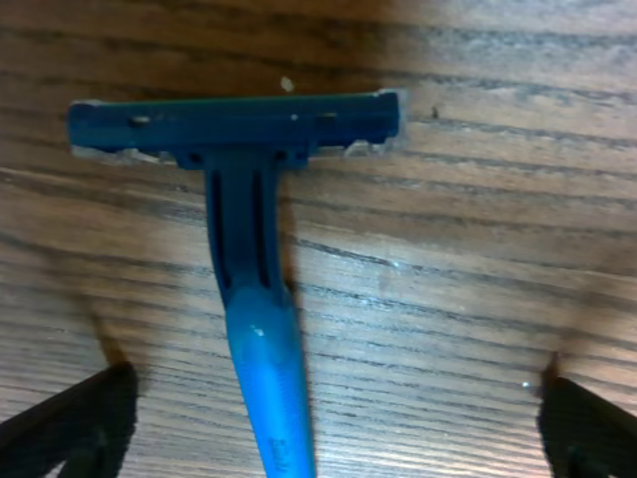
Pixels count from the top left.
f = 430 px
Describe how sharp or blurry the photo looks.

The photo is somewhat soft and slightly blurry, though the main shapes are still clear.

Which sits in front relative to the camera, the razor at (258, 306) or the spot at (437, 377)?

the razor at (258, 306)

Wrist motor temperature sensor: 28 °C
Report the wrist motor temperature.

The wrist motor temperature is 28 °C.

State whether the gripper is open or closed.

The gripper is open, with its two dark fingertips far apart.

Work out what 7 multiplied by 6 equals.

7 multiplied by 6 equals 42.

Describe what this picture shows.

A blue plastic razor lies on a brown wood-grain surface, with two dark gripper fingertips visible at the lower left and right edges.

